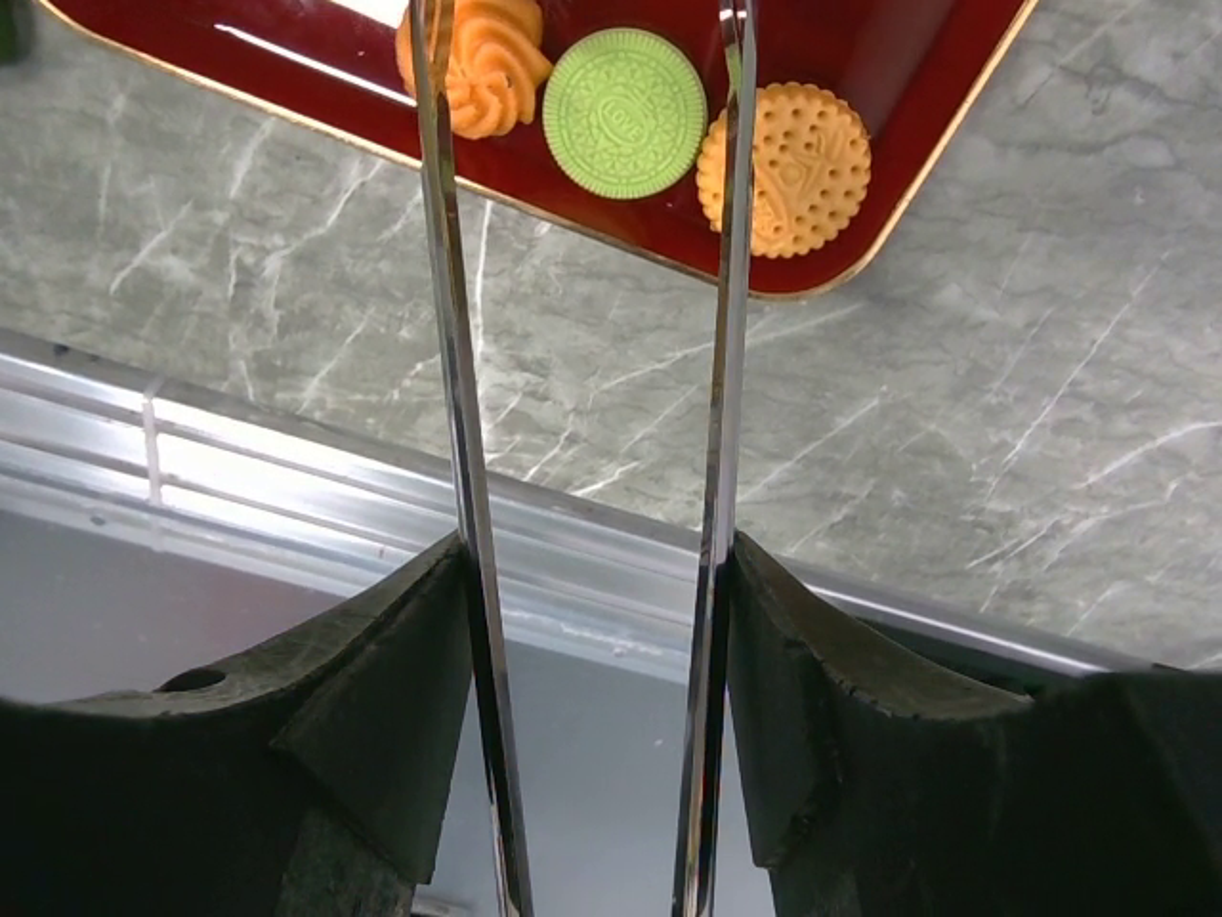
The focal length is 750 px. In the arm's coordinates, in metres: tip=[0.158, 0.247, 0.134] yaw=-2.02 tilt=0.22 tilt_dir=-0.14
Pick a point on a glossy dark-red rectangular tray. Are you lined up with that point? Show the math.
Glossy dark-red rectangular tray: pixel (909, 62)
Where the gripper would land: (638, 279)
Gap right in the picture ~ 0.072 m
Gap up in the picture ~ 0.067 m
Picture right, in the arm's axes = (cos(yaw), sin(yaw)) = (cos(-2.02), sin(-2.02)) = (-0.434, -0.901)
Picture up, in the arm's axes = (-sin(yaw), cos(yaw)) = (0.901, -0.434)
Move = gap right * picture right + gap up * picture up = 0.072 * (-0.434, -0.901) + 0.067 * (0.901, -0.434) = (0.029, -0.094) m
Goal = tip + move = (0.158, 0.247) + (0.029, -0.094) = (0.187, 0.153) m
Length of the move = sqrt(0.029**2 + (-0.094)**2) = 0.098 m
Lined up (within 0.02 m)? 0.098 >= 0.02, so no
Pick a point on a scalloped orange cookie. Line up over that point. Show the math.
Scalloped orange cookie: pixel (812, 142)
Where the gripper would land: (638, 279)
Gap right in the picture ~ 0.048 m
Gap up in the picture ~ 0.049 m
Picture right, in the arm's axes = (cos(yaw), sin(yaw)) = (cos(-2.02), sin(-2.02)) = (-0.434, -0.901)
Picture up, in the arm's axes = (-sin(yaw), cos(yaw)) = (0.901, -0.434)
Move = gap right * picture right + gap up * picture up = 0.048 * (-0.434, -0.901) + 0.049 * (0.901, -0.434) = (0.023, -0.065) m
Goal = tip + move = (0.158, 0.247) + (0.023, -0.065) = (0.181, 0.182) m
Length of the move = sqrt(0.023**2 + (-0.065)**2) = 0.069 m
Already lined up (within 0.02 m)? 0.069 >= 0.02, so no
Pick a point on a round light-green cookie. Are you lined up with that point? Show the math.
Round light-green cookie: pixel (625, 115)
Where the gripper would land: (638, 279)
Gap right in the picture ~ -0.003 m
Gap up in the picture ~ 0.054 m
Picture right, in the arm's axes = (cos(yaw), sin(yaw)) = (cos(-2.02), sin(-2.02)) = (-0.434, -0.901)
Picture up, in the arm's axes = (-sin(yaw), cos(yaw)) = (0.901, -0.434)
Move = gap right * picture right + gap up * picture up = -0.003 * (-0.434, -0.901) + 0.054 * (0.901, -0.434) = (0.050, -0.021) m
Goal = tip + move = (0.158, 0.247) + (0.050, -0.021) = (0.208, 0.226) m
Length of the move = sqrt(0.050**2 + (-0.021)**2) = 0.054 m
Lined up (within 0.02 m)? 0.054 >= 0.02, so no
